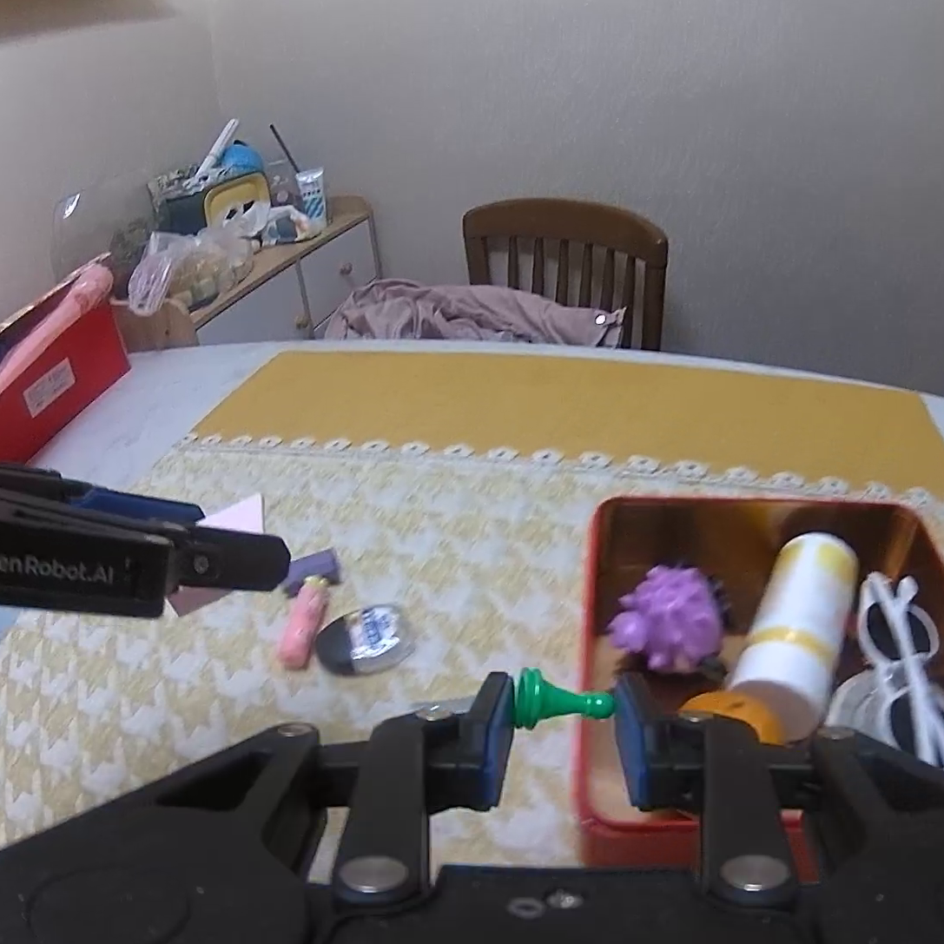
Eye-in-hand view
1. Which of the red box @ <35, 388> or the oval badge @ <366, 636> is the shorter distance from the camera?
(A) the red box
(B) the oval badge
(B)
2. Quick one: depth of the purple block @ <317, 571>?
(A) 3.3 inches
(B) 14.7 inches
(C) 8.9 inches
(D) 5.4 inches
(B)
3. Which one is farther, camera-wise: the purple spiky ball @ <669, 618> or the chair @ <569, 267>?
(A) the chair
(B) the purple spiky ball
(A)
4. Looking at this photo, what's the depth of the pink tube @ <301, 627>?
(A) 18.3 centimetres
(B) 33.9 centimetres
(B)
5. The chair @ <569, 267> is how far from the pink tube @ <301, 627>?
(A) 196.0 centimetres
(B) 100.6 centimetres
(B)
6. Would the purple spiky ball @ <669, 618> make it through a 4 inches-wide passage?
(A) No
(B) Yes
(B)
